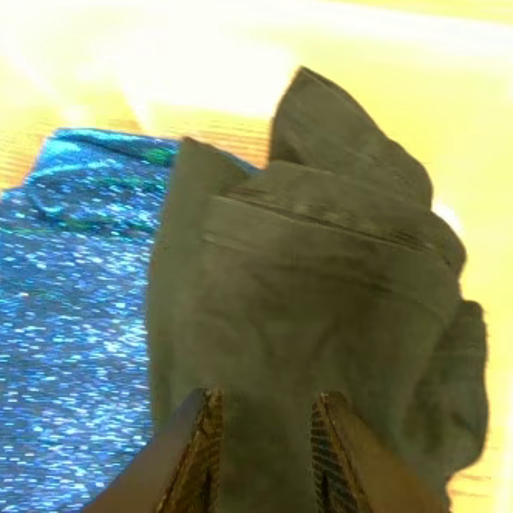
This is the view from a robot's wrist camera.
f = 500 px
In your own frame, how far and which ways do you need to move to touch the blue cloth near (x=23, y=425) (centimetres)? Roughly is fine.

You'd move 10 centimetres to the left, 8 centimetres down and 8 centimetres forward.

Looking at this photo, what's the depth of the black garment near (x=308, y=305) (centimetres)? Roughly is fine.

Estimated at 18 centimetres.

Is the target, the black garment near (x=308, y=305), left or right of where the fingers are?

I'm going with right.

